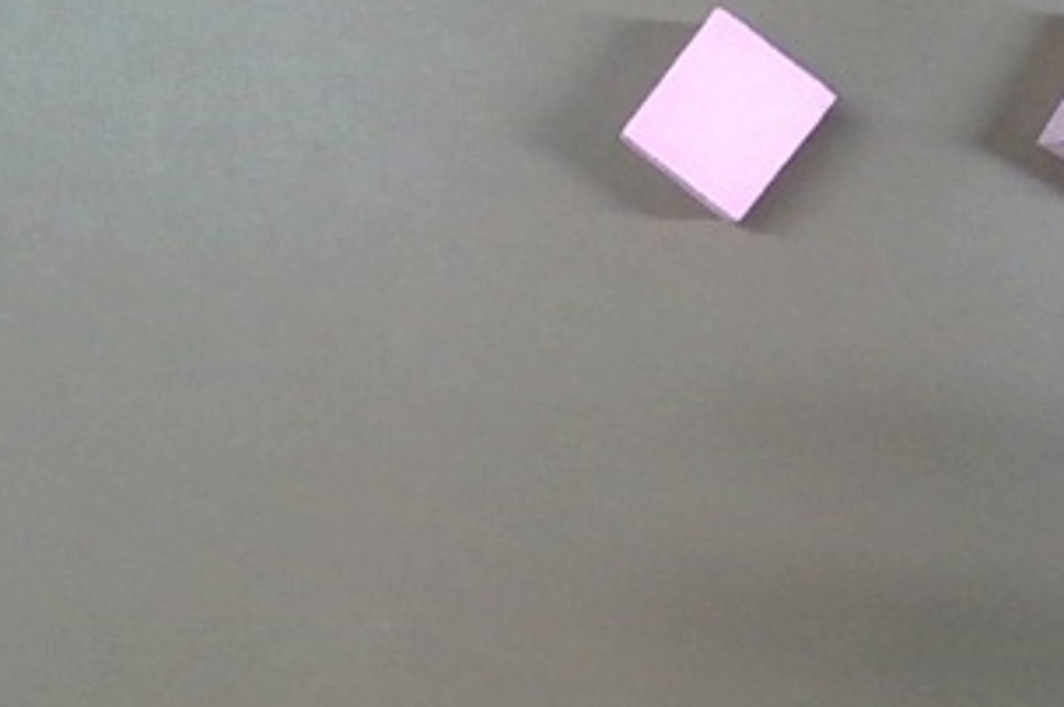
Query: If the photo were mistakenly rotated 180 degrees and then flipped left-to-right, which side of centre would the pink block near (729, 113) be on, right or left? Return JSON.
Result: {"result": "right"}
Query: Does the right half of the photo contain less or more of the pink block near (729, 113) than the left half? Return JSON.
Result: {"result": "more"}
